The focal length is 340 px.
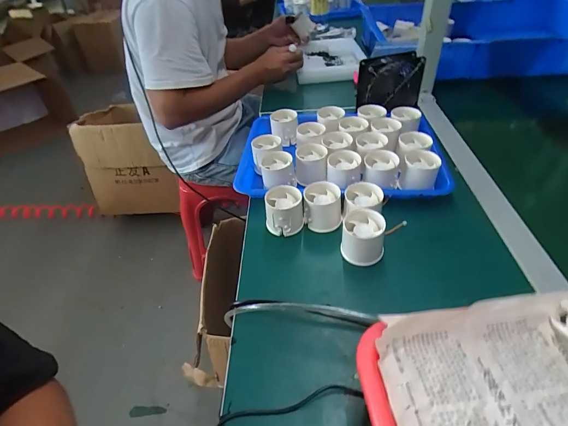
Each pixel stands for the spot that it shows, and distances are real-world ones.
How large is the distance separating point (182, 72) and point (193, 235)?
638mm

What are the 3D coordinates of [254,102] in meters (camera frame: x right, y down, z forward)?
(-0.096, -0.356, 1.095)

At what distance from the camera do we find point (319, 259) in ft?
1.515

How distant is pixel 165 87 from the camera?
0.726 m

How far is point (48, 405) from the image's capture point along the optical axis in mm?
301

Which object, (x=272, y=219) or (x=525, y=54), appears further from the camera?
(x=525, y=54)

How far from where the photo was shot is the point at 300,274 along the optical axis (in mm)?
450

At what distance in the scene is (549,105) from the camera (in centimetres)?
85.7

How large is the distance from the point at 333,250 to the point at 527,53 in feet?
2.422

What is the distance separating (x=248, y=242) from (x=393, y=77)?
441mm

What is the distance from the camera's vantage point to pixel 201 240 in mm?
1263

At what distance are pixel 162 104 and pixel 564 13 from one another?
1248mm

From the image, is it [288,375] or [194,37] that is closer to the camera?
[288,375]

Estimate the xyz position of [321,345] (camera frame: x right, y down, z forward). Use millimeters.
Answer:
(41, 145, 374)

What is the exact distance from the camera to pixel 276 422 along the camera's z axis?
31.4cm

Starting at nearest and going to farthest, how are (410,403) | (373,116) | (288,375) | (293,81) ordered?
(410,403) → (288,375) → (373,116) → (293,81)

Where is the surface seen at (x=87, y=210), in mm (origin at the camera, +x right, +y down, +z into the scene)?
(-941, -12, 1625)

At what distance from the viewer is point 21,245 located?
1.684m

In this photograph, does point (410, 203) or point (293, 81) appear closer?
point (410, 203)

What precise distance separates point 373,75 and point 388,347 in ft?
1.736

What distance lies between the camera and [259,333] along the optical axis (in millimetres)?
390

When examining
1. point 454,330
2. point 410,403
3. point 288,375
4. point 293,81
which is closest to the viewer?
point 410,403

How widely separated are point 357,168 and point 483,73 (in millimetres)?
561
